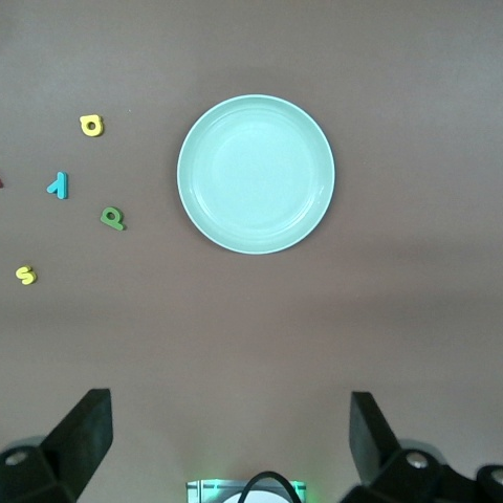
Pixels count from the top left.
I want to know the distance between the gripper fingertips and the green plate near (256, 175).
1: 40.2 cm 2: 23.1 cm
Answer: 1
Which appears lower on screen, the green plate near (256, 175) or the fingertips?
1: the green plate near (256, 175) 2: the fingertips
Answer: 2
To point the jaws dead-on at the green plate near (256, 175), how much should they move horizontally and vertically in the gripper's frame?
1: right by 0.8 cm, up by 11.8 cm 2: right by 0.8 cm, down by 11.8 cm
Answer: 1
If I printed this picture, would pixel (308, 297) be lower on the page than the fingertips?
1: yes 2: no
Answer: 2
